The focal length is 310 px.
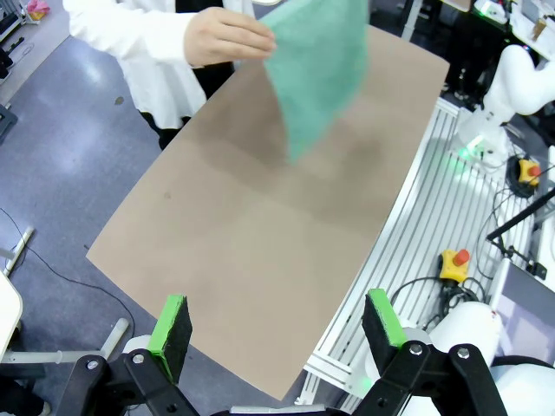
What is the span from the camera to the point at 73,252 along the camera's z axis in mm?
1649

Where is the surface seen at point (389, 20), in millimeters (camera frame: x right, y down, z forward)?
(1026, -1751, 2342)

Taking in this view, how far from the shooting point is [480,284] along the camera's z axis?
794 mm

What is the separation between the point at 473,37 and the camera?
1.494m

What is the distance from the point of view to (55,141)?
77.38 inches

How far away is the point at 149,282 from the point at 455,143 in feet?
3.436

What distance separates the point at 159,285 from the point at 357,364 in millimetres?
534

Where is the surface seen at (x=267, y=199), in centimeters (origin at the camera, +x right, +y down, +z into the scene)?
(-2.1, -3.4, 76.0)

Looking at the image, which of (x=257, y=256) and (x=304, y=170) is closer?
(x=257, y=256)

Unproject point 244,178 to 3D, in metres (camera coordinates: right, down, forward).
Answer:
(-0.079, -0.087, 0.783)

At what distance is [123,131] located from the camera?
1.951 m

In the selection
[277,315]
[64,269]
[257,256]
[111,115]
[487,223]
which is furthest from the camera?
[111,115]

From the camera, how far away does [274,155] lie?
0.806 m

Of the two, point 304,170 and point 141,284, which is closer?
point 141,284

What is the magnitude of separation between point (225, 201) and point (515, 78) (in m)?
0.838

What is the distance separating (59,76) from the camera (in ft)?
7.403

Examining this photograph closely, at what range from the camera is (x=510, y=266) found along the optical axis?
2.445ft

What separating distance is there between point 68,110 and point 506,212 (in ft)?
9.425

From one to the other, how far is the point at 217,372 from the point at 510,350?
129.3 centimetres

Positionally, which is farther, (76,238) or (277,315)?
(76,238)

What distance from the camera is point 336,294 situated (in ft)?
2.203

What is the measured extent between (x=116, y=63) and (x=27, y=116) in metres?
0.986

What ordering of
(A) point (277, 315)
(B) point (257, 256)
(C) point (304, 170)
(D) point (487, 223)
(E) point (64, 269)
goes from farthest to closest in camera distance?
(E) point (64, 269) > (D) point (487, 223) > (C) point (304, 170) > (B) point (257, 256) > (A) point (277, 315)
